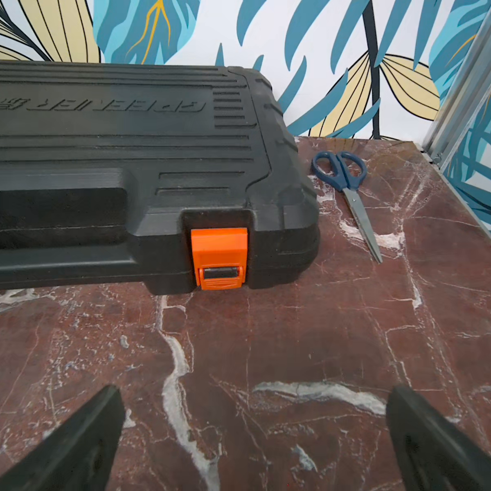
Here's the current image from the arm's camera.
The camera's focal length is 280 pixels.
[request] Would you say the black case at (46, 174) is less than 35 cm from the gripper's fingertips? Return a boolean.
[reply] true
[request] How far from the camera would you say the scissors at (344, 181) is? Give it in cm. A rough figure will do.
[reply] I'd say 32 cm.
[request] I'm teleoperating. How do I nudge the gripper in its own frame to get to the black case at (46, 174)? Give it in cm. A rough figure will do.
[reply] Using the gripper's own axes, the move from the fingertips to the black case at (46, 174) is 14 cm to the left, 4 cm up and 12 cm forward.
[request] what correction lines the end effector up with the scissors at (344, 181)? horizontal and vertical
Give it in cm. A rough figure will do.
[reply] Shift 10 cm to the right and 0 cm up.
